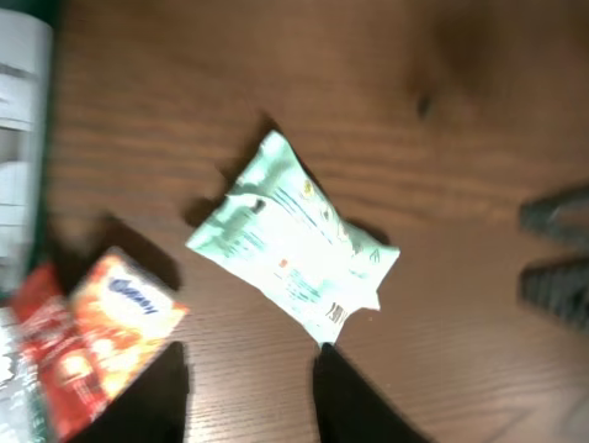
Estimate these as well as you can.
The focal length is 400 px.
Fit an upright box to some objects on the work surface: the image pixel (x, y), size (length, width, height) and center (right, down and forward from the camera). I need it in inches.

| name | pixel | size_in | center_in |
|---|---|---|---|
| white plastic packet | [275, 230] | [5.0, 3.1, 1.3] | [0.3, 0.7, 9.9] |

